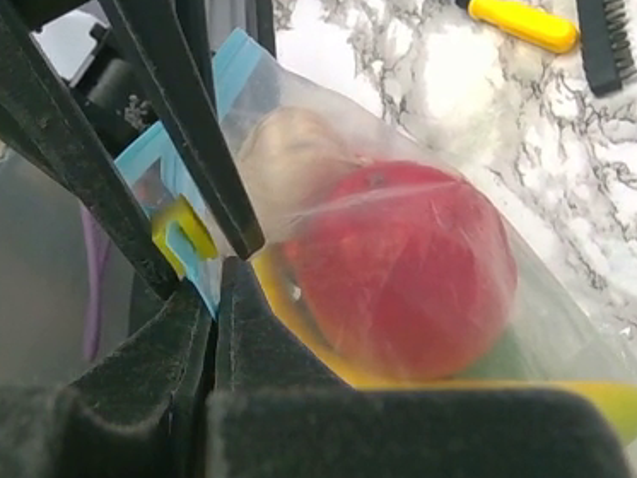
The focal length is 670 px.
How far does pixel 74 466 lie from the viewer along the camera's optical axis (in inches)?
1.48

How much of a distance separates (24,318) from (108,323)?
137 mm

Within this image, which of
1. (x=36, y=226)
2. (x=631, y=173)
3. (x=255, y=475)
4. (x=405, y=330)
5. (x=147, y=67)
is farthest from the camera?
(x=36, y=226)

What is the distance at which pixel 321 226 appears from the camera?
0.221 metres

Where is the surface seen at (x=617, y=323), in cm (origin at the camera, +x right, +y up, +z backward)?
(13.2, -3.7, -31.6)

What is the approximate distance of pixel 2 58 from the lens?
97 millimetres

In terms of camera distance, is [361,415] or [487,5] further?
[487,5]

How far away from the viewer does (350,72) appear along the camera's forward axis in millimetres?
513

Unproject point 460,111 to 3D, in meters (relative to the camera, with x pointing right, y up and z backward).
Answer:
(0.089, 0.081, -0.429)

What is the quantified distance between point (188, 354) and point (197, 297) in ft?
0.082

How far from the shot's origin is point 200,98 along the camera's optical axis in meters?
0.109

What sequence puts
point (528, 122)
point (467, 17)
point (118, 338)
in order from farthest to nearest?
point (118, 338) > point (467, 17) > point (528, 122)

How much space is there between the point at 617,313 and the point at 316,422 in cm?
31.5

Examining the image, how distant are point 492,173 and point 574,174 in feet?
0.150

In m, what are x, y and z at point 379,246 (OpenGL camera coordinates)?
(0.019, -0.002, -0.216)

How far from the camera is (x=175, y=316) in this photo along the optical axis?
0.104 meters

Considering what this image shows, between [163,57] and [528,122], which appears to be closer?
[163,57]

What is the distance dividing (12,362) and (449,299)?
0.506 meters

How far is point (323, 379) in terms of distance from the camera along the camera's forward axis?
0.265 feet

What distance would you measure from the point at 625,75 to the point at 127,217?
33.4 centimetres

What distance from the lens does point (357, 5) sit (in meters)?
0.547

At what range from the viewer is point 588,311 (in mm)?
325

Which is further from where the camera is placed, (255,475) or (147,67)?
(147,67)
